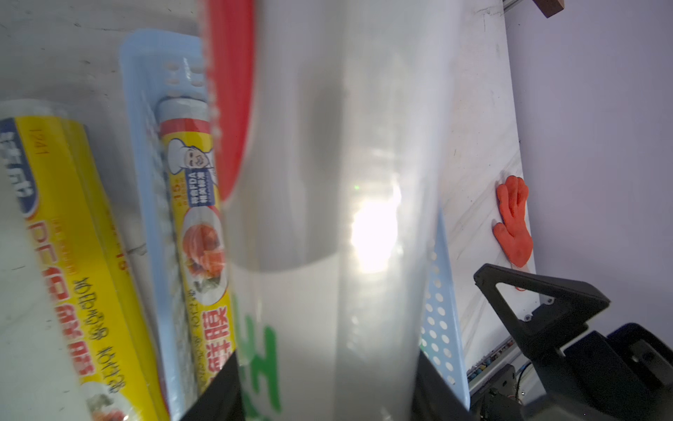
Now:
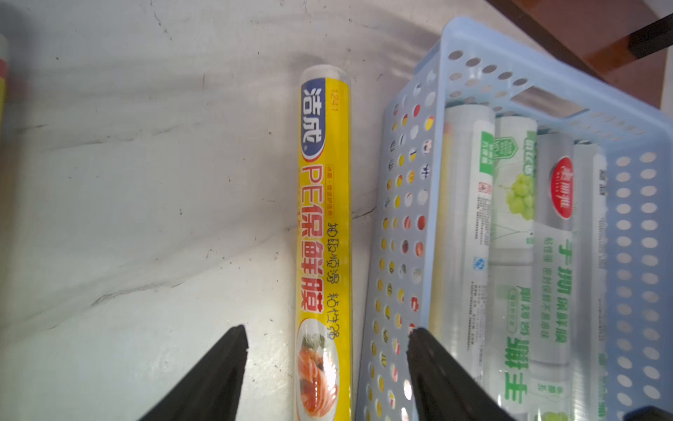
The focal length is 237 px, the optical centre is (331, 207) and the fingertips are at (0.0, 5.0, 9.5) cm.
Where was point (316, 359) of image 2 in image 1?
[108, 416]
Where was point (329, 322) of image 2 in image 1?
[107, 378]
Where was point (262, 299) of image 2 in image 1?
[45, 375]
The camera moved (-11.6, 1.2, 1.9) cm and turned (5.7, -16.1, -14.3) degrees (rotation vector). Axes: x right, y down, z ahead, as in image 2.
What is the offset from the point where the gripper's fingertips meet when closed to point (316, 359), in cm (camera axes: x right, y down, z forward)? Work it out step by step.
Same point in image 1: (108, 416)
Lens distortion: small
Corrected for the turn = (108, 416) rotated by (-5.7, 16.1, 14.3) degrees = (161, 362)
Parallax in x = 161 − 316 = -155 px
Pixels from centre = 161 − 331 = -170 px
Depth = (focal length × move right − pixels from centre × move ahead) ÷ parallax = (237 × (-11.6) − (-170) × 1.9) ÷ (-155) = (-2749.2 − (-323)) ÷ (-155) = -2426.2 ÷ (-155) = 15.7 cm
Right of the camera ≈ -1.0 cm
Down from the camera ≈ 9.4 cm
From the fingertips = (right, down, depth) − fingertips = (-1.0, 9.4, 15.7) − (0.0, 5.0, 9.5) = (-1.0, 4.4, 6.2) cm
If I closed now, would that point be between the fingertips? no
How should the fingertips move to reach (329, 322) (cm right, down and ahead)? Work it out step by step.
Same point in image 1: (107, 378)
Lens distortion: small
Corrected for the turn = (107, 378) rotated by (-5.7, 16.1, 14.3) degrees = (170, 329)
Parallax in x = 170 − 329 = -159 px
Pixels from centre = 170 − 331 = -161 px
Depth = (focal length × move right − pixels from centre × move ahead) ÷ parallax = (237 × (-11.6) − (-161) × 1.9) ÷ (-159) = (-2749.2 − (-305.9)) ÷ (-159) = -2443.3 ÷ (-159) = 15.4 cm
Right of the camera ≈ -0.1 cm
Down from the camera ≈ 7.0 cm
From the fingertips = (right, down, depth) − fingertips = (-0.1, 7.0, 15.4) − (0.0, 5.0, 9.5) = (-0.1, 2.0, 5.9) cm
If I closed now, would that point be between the fingertips? no
